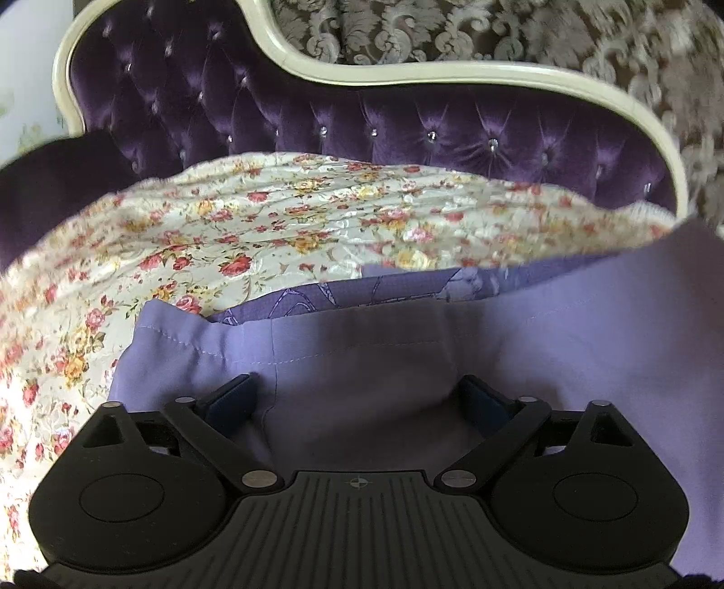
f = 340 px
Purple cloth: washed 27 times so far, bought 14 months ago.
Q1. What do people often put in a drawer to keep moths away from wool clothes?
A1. Cedar or lavender

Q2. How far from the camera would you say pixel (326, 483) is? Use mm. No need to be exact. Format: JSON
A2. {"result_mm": 60}

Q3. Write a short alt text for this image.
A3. Gripper over purple cloth on a floral bed

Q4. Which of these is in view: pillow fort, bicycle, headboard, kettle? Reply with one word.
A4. Headboard

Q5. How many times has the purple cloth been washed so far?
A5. The purple cloth has been washed 27 times so far.

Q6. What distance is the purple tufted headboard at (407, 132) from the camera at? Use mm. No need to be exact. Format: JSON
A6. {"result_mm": 469}

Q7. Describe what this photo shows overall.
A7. A black two-fingered gripper reaches toward a piece of purple cloth on a bed. The bed is covered with a cream floral fabric and has a button-tufted headboard with a pale frame. Behind it hangs a dark fabric with an ornate pale pattern.

